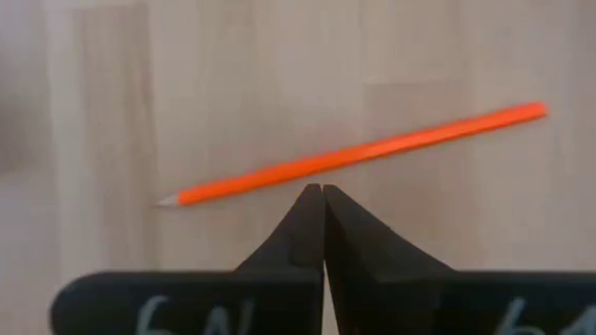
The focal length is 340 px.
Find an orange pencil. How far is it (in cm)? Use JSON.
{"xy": [276, 174], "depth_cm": 14.4}
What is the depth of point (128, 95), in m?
0.147
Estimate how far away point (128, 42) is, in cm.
14.7
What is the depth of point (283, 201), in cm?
14.6
